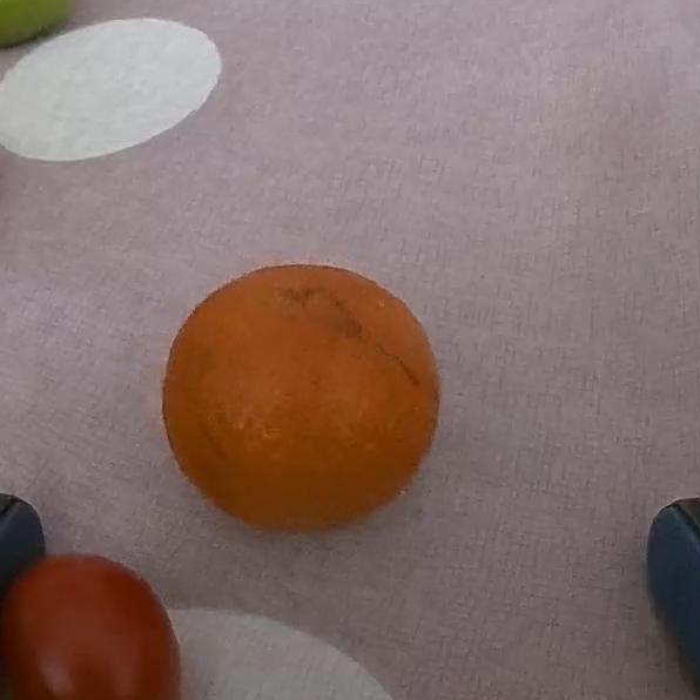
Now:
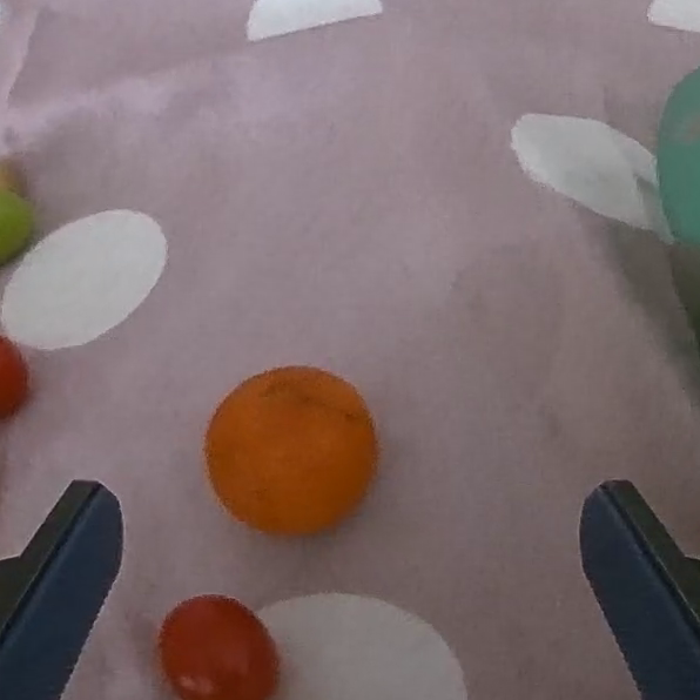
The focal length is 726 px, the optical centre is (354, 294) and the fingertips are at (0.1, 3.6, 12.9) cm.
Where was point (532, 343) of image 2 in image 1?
[676, 343]
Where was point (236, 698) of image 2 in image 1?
out of view
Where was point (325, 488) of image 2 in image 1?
[329, 457]
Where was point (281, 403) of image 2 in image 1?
[309, 319]
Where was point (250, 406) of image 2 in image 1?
[262, 308]
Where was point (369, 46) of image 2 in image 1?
out of view
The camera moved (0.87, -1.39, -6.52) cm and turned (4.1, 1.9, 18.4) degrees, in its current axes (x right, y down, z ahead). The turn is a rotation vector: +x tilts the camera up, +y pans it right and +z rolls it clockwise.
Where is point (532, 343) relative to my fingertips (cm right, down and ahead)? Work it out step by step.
Match in image 1: (676, 343)
Lens distortion: too large to triangulate
Depth by eye ≈ 19.4 cm
Right of the camera = (x − centre x) × depth ÷ focal length = (532 − 354) × 19.4 ÷ 726 = 4.8 cm
Down from the camera = (y − centre y) × depth ÷ focal length = (343 − 294) × 19.4 ÷ 726 = 1.3 cm
From the fingertips = (right, down, depth) − fingertips = (4.8, 1.3, 19.4) − (0.1, 3.6, 12.9) = (4.7, -2.3, 6.5) cm
Between the fingers? no
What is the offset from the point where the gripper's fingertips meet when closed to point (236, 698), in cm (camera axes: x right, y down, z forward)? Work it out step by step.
Match in image 1: out of view, so can't triangulate
Depth by eye ≈ 13.7 cm
Right of the camera ≈ -2.5 cm
Down from the camera ≈ 8.6 cm
From the fingertips = (right, down, depth) − fingertips = (-2.5, 8.6, 13.7) − (0.1, 3.6, 12.9) = (-2.6, 5.0, 0.8) cm
Between the fingers? no
